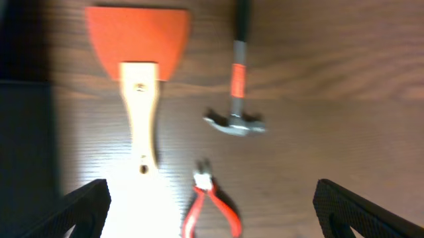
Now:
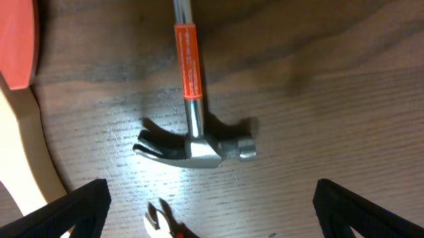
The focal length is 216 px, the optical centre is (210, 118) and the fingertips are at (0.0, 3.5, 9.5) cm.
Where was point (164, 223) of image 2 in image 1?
[206, 171]
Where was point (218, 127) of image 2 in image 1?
[245, 115]
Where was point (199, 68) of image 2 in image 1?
[244, 84]
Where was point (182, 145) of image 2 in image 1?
[226, 120]
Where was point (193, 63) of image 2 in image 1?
[242, 81]
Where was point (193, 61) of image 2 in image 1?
[242, 80]
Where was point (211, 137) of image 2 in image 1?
[244, 118]
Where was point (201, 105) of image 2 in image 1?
[241, 101]
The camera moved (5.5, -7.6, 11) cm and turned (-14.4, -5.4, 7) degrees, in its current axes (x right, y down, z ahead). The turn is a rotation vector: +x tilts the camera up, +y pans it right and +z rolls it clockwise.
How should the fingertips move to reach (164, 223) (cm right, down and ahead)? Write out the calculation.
Match in image 1: (206, 171)
Lens distortion: small
With the camera's turn undone = (206, 171) rotated by (14.4, 5.4, -7) degrees = (229, 115)
Shift in y = 115 - 223 = -108 px
Pixels from centre = 115 - 118 = -3 px
Depth = (focal length * move down - pixels from centre * move ahead) / shift = (216 * (-7.6) - (-3) * 11) / (-108) = (-1641.6 - (-33)) / (-108) = -1608.6 / (-108) = 14.9 cm
Right of the camera = (x - centre x) * depth / focal length = (164 - 210) * 14.9 / 216 = -3.2 cm
Down from the camera = (y - centre y) * depth / focal length = (223 - 118) * 14.9 / 216 = 7.2 cm
From the fingertips = (right, down, depth) - fingertips = (-3.2, 7.2, 14.9) - (0.0, 3.5, 9.5) = (-3.2, 3.7, 5.4) cm
Between the fingers? no
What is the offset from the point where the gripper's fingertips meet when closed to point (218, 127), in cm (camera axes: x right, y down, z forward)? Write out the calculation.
Match in image 1: (245, 115)
Lens distortion: small
With the camera's turn undone = (245, 115) rotated by (14.4, 5.4, -7) degrees = (264, 53)
Shift in y = 53 - 127 = -74 px
Pixels from centre = 53 - 118 = -65 px
Depth = (focal length * move down - pixels from centre * move ahead) / shift = (216 * (-7.6) - (-65) * 11) / (-74) = (-1641.6 - (-715)) / (-74) = -926.6 / (-74) = 12.5 cm
Right of the camera = (x - centre x) * depth / focal length = (218 - 210) * 12.5 / 216 = 0.5 cm
Down from the camera = (y - centre y) * depth / focal length = (127 - 118) * 12.5 / 216 = 0.5 cm
From the fingertips = (right, down, depth) - fingertips = (0.5, 0.5, 12.5) - (0.0, 3.5, 9.5) = (0.5, -3.0, 3.0) cm
Between the fingers? no
